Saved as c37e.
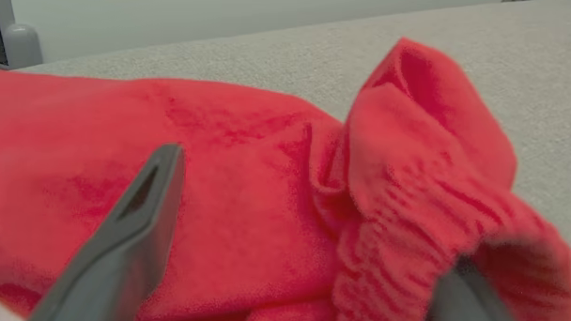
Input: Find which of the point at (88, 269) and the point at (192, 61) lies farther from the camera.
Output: The point at (192, 61)
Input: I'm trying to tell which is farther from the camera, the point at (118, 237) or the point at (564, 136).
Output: The point at (564, 136)
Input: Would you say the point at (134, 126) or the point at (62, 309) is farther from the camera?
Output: The point at (134, 126)
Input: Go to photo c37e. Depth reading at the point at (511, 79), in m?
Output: 0.356 meters
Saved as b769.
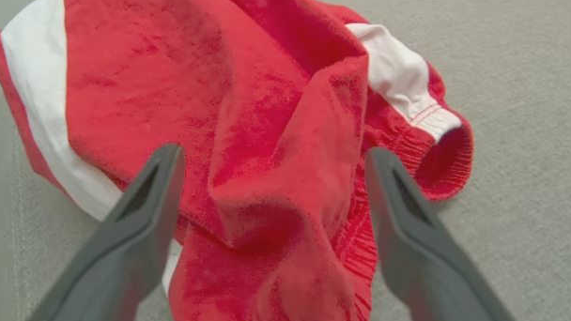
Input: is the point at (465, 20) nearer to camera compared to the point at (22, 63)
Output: Nope
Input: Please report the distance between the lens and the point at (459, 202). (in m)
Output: 0.255 meters
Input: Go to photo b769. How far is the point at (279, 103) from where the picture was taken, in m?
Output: 0.175 meters
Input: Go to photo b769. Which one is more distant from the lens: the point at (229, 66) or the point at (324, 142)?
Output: The point at (229, 66)
